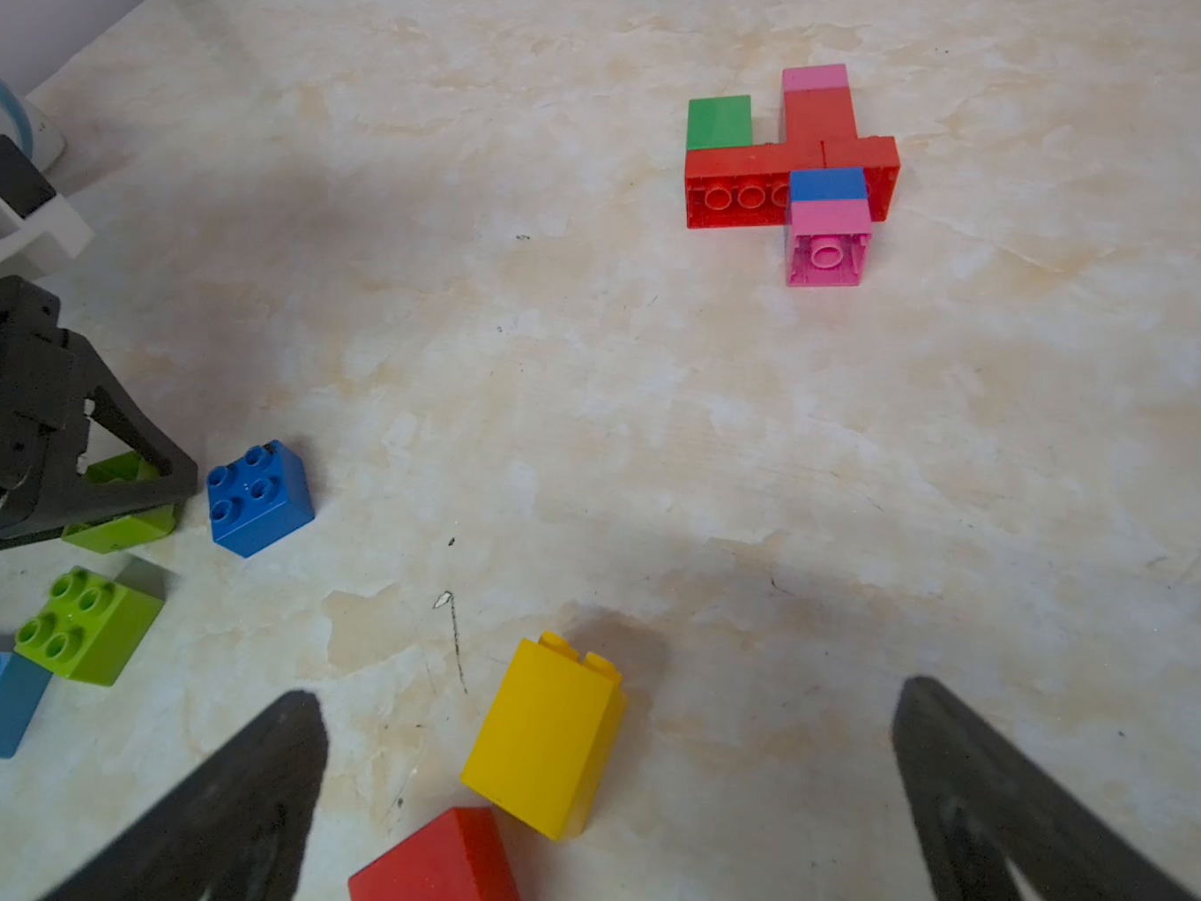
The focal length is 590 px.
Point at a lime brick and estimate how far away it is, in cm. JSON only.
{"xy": [87, 632], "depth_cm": 22.3}
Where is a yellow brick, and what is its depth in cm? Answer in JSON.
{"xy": [546, 739], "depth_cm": 16.8}
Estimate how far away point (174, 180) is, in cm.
41.3
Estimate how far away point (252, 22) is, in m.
0.526
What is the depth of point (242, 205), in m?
0.385
